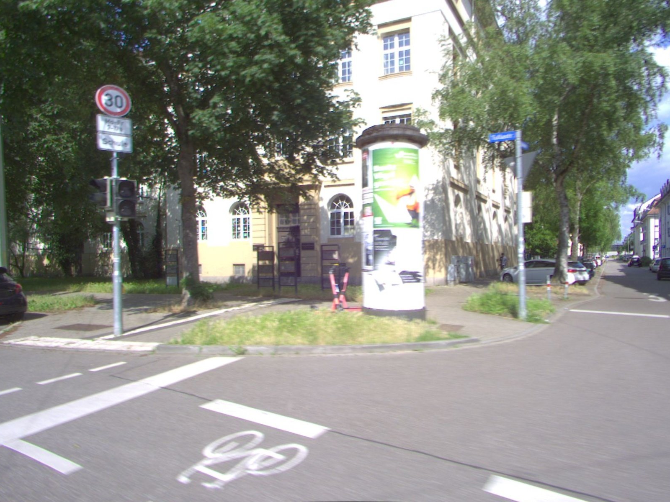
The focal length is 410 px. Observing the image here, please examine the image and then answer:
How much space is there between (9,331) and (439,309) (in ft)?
34.2

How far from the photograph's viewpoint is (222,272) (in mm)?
25913

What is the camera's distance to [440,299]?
15.5 meters

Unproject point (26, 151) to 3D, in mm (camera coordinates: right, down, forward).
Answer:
(-12316, -3840, 17038)

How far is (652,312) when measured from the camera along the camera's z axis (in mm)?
11726

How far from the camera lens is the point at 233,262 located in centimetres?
2558

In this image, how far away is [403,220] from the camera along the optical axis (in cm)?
880

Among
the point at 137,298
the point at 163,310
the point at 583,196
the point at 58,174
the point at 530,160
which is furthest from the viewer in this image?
the point at 583,196

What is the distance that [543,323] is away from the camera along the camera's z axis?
9.42 meters

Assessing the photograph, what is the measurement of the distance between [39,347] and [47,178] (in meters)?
15.7

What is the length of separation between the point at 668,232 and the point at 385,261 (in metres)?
70.3

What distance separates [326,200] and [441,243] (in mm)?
6856

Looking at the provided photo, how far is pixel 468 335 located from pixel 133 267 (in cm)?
3028

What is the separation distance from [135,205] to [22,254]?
45.8m

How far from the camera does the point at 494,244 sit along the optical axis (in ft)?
105

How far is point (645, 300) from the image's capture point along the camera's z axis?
1475 centimetres

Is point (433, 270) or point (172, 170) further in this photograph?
point (433, 270)

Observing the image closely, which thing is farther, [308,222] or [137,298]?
[308,222]

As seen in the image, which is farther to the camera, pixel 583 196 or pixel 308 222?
pixel 583 196

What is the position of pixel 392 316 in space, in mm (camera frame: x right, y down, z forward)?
(1236, 1333, 8691)

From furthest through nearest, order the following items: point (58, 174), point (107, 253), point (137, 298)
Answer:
point (107, 253)
point (58, 174)
point (137, 298)

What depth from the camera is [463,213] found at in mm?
24331

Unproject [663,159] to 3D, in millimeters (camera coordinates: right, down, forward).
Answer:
(20102, -5413, 24509)
